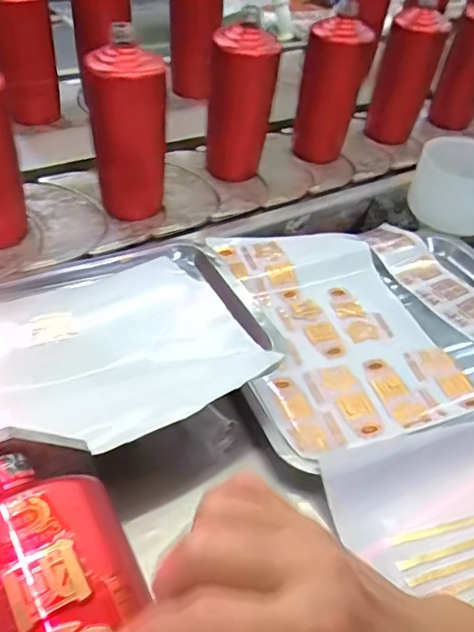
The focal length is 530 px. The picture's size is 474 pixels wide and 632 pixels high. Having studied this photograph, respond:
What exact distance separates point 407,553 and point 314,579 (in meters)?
0.234

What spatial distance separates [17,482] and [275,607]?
6.31 inches

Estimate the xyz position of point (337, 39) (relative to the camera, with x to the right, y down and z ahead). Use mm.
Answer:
(126, -344, 676)

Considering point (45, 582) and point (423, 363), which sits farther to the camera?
point (423, 363)

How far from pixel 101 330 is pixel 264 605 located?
1.038 ft

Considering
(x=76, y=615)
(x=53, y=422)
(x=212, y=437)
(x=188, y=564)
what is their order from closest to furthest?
(x=188, y=564)
(x=76, y=615)
(x=53, y=422)
(x=212, y=437)

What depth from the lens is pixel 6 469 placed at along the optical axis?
0.271 meters

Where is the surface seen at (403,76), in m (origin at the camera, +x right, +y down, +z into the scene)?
(0.236, -0.341, 0.772)

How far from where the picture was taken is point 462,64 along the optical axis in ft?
2.778

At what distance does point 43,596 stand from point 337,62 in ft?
2.246

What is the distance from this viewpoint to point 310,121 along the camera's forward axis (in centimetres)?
75.7

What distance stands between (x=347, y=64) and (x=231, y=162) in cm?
19.1

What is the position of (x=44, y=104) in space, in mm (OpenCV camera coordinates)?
(-276, -301, 763)

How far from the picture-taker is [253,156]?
0.700m

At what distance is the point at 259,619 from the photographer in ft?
0.546

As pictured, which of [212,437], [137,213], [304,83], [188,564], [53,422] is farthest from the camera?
[304,83]

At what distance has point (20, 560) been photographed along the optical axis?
21.6 cm

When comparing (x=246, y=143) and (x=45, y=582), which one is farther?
(x=246, y=143)

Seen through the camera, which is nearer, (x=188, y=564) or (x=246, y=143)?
(x=188, y=564)

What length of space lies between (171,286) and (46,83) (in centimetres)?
43.1

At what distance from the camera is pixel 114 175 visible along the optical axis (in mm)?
591

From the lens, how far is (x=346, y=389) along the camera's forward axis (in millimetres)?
482

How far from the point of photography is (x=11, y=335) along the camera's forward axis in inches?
17.23
